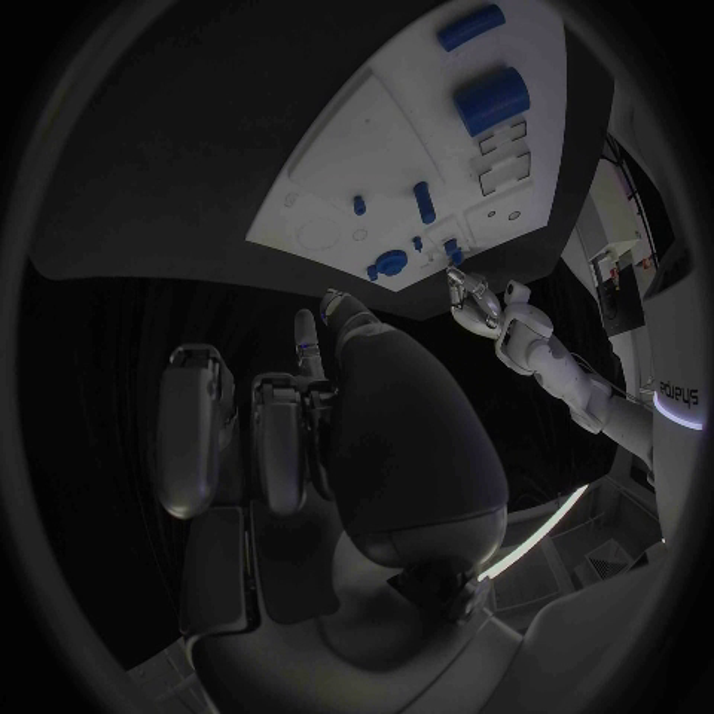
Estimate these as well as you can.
For the point at <457, 217> versus the point at <380, 168>, the deeper object is the point at <457, 217>.
From where the picture was taken, the point at <208, 258> is about 24 cm away.
Along the camera's viewing axis, the point at <247, 206> is 19 cm out.
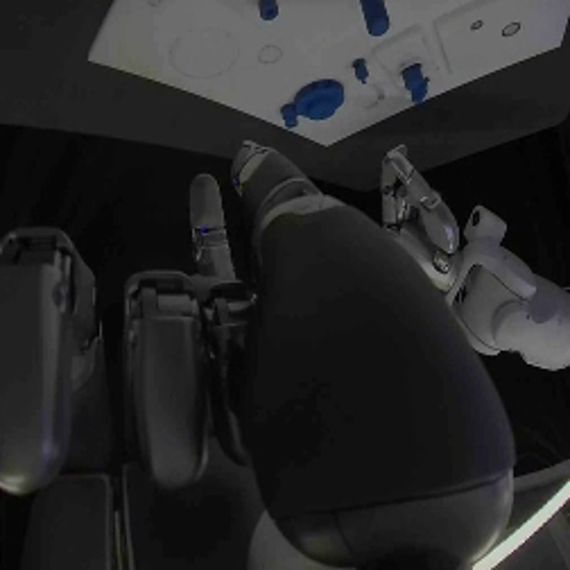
For the point at <525, 121> versus the point at <150, 59>, the deeper object is the point at <525, 121>.
From where the picture was taken, the point at <39, 105> is about 22 cm away.
Along the camera's viewing axis, the point at <331, 68> is 29 cm out.
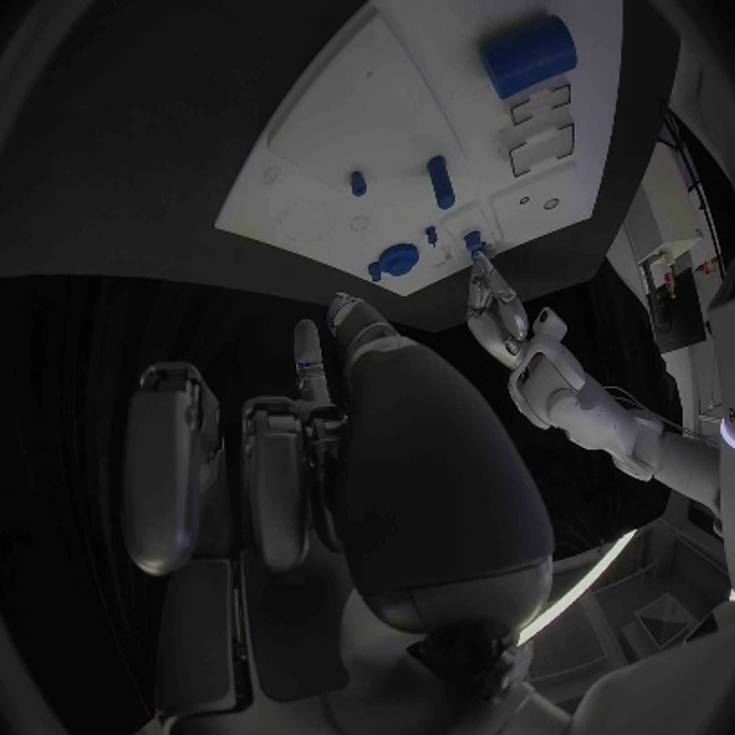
For the point at <204, 185> versus the point at <526, 266>, the deeper object is the point at <526, 266>.
From where the picture was taken, the point at <262, 145> is about 15 cm away.
Along the camera's viewing axis, the point at <304, 172> is 19 cm out.
